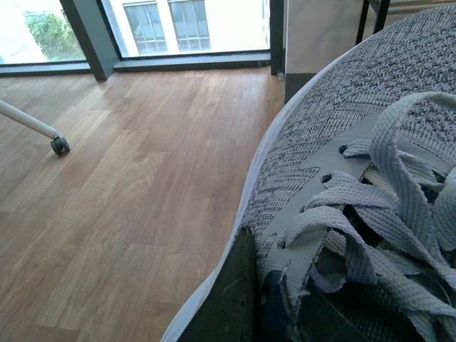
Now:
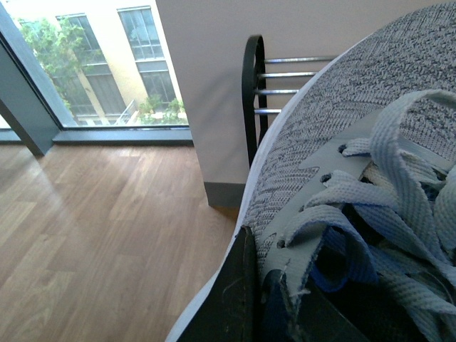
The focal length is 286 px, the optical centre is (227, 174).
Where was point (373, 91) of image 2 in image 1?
moved
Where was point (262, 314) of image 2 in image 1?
on the gripper
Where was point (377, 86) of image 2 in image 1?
moved
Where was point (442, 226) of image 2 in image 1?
on the gripper
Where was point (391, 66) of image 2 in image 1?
moved
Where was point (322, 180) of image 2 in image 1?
on the gripper
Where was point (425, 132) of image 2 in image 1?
moved
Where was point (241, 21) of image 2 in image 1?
out of view
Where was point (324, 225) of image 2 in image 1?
on the gripper
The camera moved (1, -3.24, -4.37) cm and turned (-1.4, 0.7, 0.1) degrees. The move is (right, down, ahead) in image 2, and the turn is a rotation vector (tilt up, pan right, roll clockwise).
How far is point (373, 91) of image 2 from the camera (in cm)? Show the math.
In image 1: it moved, so can't triangulate
Depth by eye ≈ 11.2 cm
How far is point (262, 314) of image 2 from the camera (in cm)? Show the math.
In image 1: it moves with the camera, so can't triangulate
Depth by eye ≈ 6.6 cm
